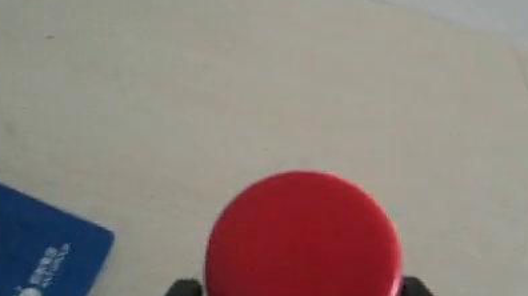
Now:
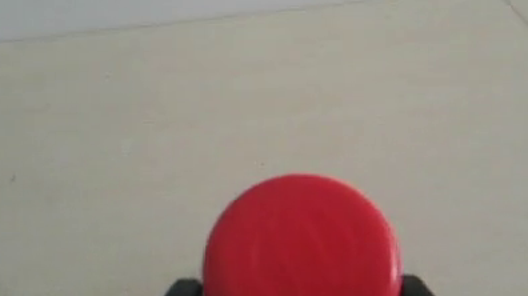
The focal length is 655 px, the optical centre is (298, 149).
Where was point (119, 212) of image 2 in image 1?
[140, 108]
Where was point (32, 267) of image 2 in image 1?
[51, 125]
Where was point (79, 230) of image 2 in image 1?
[101, 109]
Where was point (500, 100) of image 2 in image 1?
[486, 143]
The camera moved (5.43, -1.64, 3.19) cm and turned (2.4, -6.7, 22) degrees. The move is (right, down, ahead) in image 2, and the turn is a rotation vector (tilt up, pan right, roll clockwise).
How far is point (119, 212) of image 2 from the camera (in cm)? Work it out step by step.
Same point in image 1: (140, 108)
Lens distortion: small
With the camera's turn undone = (140, 108) rotated by (-2.4, 6.7, -22) degrees = (219, 182)
Shift in x = 219 − 119 = 100 px
Pixels from centre = 219 − 298 = -79 px
Depth = (focal length × move right − pixels from centre × move ahead) ÷ shift = (655 × 5.43 − (-79) × 3.19) ÷ 100 = (3556.65 − (-252.01)) ÷ 100 = 3808.66 ÷ 100 = 38.1 cm
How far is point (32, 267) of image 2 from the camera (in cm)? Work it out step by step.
Same point in image 1: (51, 125)
Lens distortion: small
With the camera's turn undone = (51, 125) rotated by (-2.4, 6.7, -22) degrees = (147, 229)
Shift in x = 147 − 32 = 115 px
Pixels from centre = 147 − 298 = -151 px
Depth = (focal length × move right − pixels from centre × move ahead) ÷ shift = (655 × 5.43 − (-151) × 3.19) ÷ 115 = (3556.65 − (-481.69)) ÷ 115 = 4038.34 ÷ 115 = 35.1 cm
